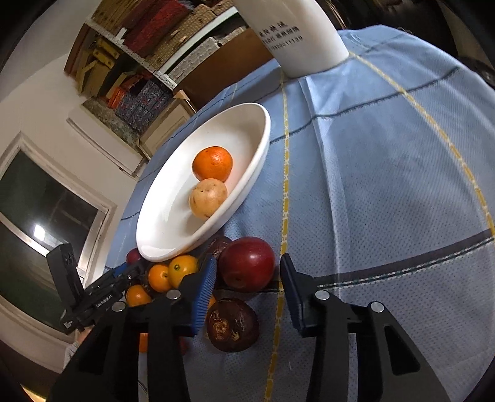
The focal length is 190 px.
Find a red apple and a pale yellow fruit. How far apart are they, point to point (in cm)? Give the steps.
Red apple: pixel (247, 263), depth: about 11.4 cm
Pale yellow fruit: pixel (208, 198), depth: about 17.6 cm
Difference across the image: about 5.7 cm
Depth difference = 17.6 - 11.4 = 6.2 cm
Straight-line distance = sqrt(difference across the image^2 + depth difference^2) = sqrt(5.7^2 + 6.2^2) = 8.4 cm
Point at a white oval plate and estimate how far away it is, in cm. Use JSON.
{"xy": [173, 198], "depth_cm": 30.5}
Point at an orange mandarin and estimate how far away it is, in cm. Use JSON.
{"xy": [213, 163], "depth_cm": 19.7}
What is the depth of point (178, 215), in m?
0.261
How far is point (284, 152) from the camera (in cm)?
19.6
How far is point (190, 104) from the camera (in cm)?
106.4
